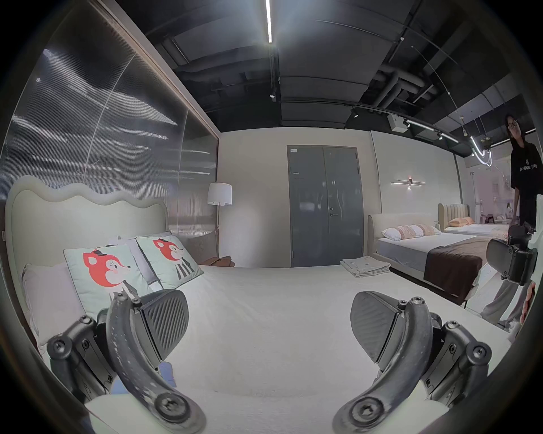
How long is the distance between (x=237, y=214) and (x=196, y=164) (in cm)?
116.7

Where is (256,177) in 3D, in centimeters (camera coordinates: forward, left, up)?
(292.6, 27.9, 72.3)

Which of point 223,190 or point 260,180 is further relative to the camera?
point 260,180

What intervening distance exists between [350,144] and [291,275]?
2.965 meters

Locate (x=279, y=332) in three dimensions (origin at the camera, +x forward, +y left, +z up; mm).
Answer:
(489, -27, -421)

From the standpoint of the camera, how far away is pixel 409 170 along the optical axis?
106.33 inches

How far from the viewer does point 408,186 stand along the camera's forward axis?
2.698 metres

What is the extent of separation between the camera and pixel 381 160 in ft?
9.052

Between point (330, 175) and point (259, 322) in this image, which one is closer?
point (259, 322)

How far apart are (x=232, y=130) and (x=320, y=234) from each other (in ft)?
8.922

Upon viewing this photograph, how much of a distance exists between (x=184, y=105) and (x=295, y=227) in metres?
2.683

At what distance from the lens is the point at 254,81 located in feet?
8.204

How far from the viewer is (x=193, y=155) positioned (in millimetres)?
2088

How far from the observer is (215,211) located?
2.846 metres

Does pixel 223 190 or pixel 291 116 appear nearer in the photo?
pixel 223 190

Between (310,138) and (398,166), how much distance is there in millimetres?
2100

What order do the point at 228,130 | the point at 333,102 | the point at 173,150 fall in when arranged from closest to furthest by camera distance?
the point at 173,150 → the point at 333,102 → the point at 228,130

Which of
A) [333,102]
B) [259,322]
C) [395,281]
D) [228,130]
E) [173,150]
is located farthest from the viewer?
[228,130]

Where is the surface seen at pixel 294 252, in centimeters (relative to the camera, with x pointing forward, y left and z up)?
(285.9, -41.6, -65.6)

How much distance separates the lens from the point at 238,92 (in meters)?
2.820

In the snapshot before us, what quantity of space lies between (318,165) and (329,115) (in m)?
1.016

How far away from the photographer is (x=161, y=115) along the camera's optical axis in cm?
126.8

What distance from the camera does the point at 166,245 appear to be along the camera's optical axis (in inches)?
37.19
